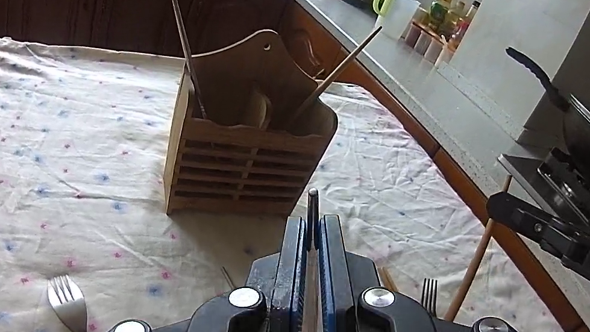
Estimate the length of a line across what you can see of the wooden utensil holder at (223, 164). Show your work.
Physical size ≈ 18.6 cm
Edge pixels: (249, 213), (252, 35)
Size in the image = √((252 - 249)² + (213 - 35)²) = 178 px
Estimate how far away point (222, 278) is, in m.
0.32
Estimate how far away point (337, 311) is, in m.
0.07
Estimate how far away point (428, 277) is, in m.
0.42
